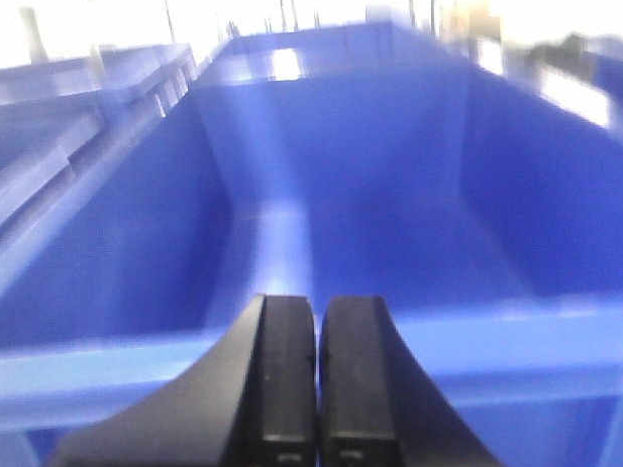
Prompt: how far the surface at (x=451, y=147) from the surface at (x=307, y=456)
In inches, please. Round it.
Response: 22 in

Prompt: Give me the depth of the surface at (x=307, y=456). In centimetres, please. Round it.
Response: 8 cm

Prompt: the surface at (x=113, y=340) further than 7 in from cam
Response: yes

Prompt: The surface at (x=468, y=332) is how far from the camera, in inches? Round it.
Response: 7 in

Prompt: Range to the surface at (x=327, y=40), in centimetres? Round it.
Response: 93 cm

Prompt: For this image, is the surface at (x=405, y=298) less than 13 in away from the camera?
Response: no

